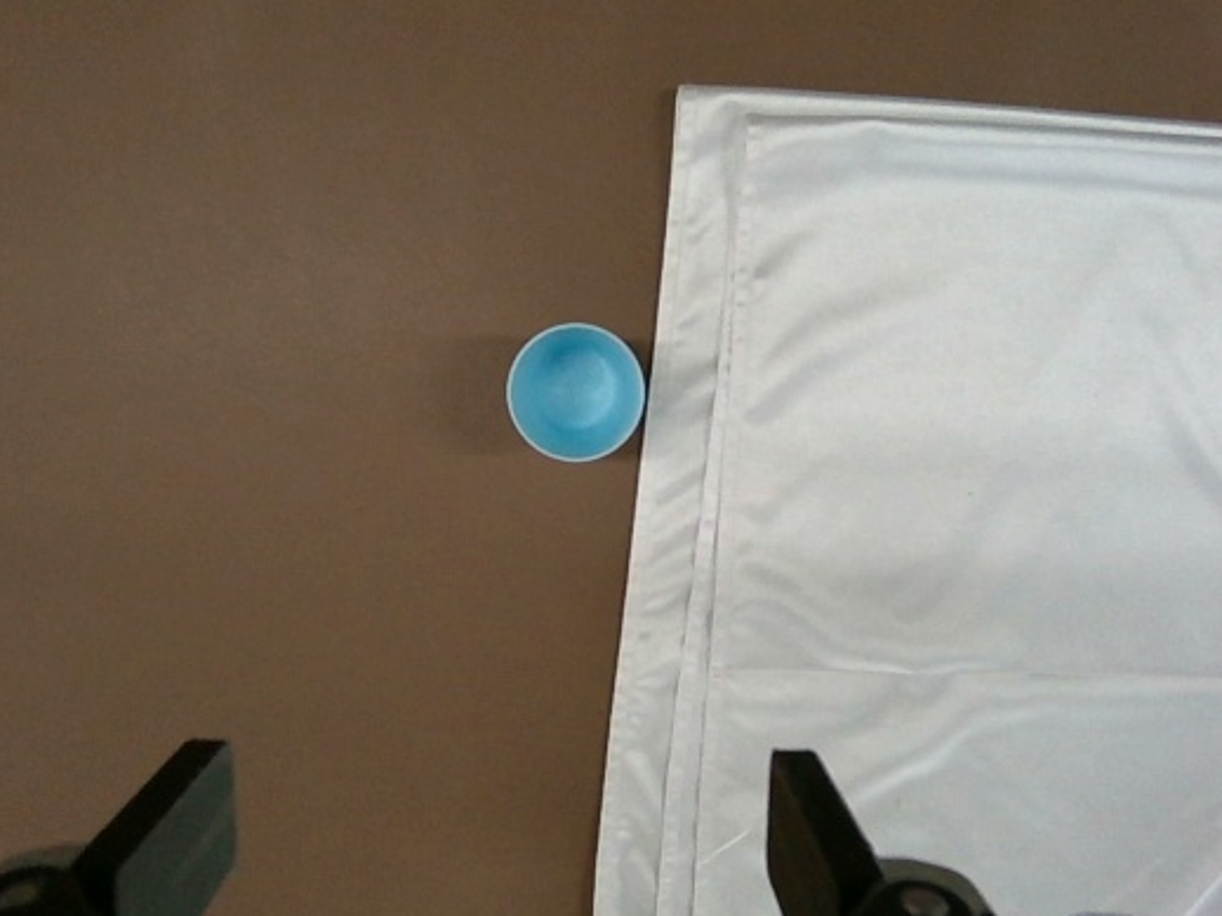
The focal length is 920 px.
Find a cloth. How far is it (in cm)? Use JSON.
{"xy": [968, 535], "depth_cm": 59.3}
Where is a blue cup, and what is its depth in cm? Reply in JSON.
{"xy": [578, 394], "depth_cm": 58.5}
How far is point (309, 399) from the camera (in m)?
0.595
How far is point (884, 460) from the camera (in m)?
0.590
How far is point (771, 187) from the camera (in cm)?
57.4
